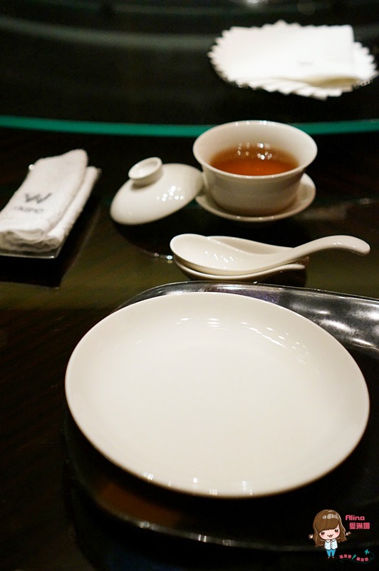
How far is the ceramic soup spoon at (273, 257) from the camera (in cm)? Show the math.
Edge pixels: (170, 250), (369, 252)
Actual span across the line of sight: about 14.2 cm
Span in the image = sqrt((369 - 170)^2 + (252 - 250)^2) = 199 px
Focal length: about 820 px
Distance from the camera = focal length * actual span / span in the image = 820 * 14.2 / 199 = 58.5 cm
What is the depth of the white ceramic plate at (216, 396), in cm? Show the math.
Edge pixels: (66, 394), (369, 394)
Actual span across the line of sight: about 17.5 cm
Span in the image = 369 - 66 = 303 px
Distance from the camera = focal length * actual span / span in the image = 820 * 17.5 / 303 = 47.4 cm
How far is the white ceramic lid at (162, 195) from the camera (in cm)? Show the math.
Edge pixels: (110, 210), (202, 173)
Actual span across the line of sight: about 8.0 cm
Span in the image = sqrt((202 - 110)^2 + (210 - 173)^2) = 99 px
Distance from the camera = focal length * actual span / span in the image = 820 * 8.0 / 99 = 66.3 cm
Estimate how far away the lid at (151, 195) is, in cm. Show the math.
Edge pixels: (110, 214), (202, 174)
Actual span across the line of sight: about 8.2 cm
Span in the image = sqrt((202 - 110)^2 + (214 - 174)^2) = 100 px
Distance from the camera = focal length * actual span / span in the image = 820 * 8.2 / 100 = 67.2 cm
